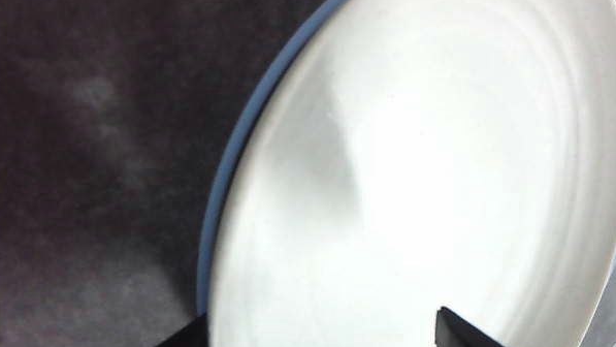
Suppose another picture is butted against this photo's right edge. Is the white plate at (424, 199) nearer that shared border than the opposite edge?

Yes.

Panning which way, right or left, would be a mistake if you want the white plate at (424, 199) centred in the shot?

Left.

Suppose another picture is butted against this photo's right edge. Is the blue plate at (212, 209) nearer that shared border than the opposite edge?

No.

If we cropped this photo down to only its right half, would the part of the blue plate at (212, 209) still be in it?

No.

